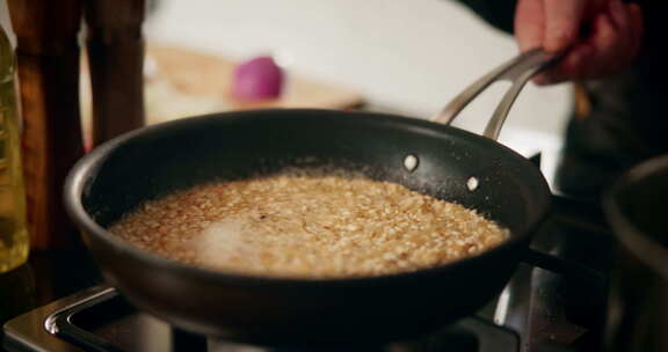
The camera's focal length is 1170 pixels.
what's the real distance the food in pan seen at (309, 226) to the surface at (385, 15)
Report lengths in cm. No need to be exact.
96
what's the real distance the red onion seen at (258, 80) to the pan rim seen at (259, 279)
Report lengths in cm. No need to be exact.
75
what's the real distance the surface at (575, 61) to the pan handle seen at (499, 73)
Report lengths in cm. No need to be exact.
12
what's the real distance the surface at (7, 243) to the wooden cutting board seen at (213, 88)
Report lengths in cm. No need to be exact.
62
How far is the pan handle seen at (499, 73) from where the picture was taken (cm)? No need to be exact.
79
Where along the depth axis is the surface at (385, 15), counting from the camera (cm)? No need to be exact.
163
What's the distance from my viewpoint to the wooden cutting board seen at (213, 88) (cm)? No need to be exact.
137
